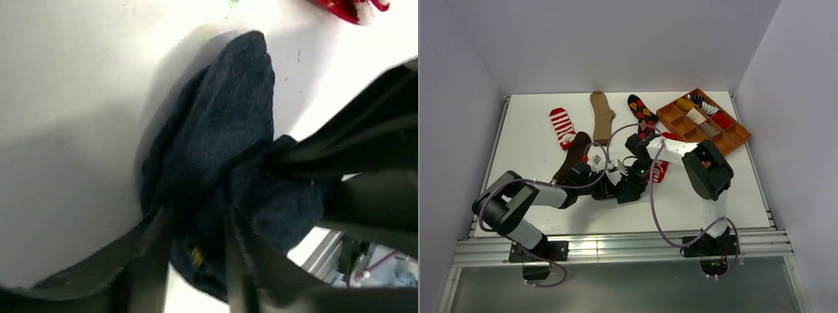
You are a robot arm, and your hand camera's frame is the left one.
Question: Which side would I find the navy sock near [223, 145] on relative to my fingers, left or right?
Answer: right

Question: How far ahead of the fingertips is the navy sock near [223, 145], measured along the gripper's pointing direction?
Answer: 2.6 cm

